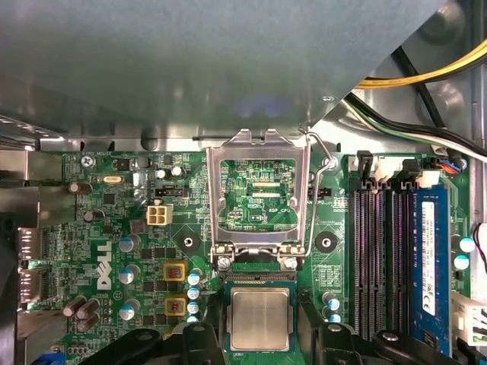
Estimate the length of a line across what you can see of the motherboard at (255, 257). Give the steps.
Real size ≈ 23.2 cm
Edge pixels: (29, 258), (468, 257)
Size in the image = √((468 − 29)² + (258 − 257)²) = 439 px
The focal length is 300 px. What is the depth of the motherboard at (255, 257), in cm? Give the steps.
Distance = focal length × real size / size in the image = 300 × 23.2 / 439 = 15.9 cm
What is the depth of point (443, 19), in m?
0.178
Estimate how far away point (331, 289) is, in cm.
16.4
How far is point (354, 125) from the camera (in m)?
0.175
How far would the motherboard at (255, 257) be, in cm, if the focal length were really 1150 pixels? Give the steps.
Distance = focal length × real size / size in the image = 1150 × 23.2 / 439 = 60.8 cm
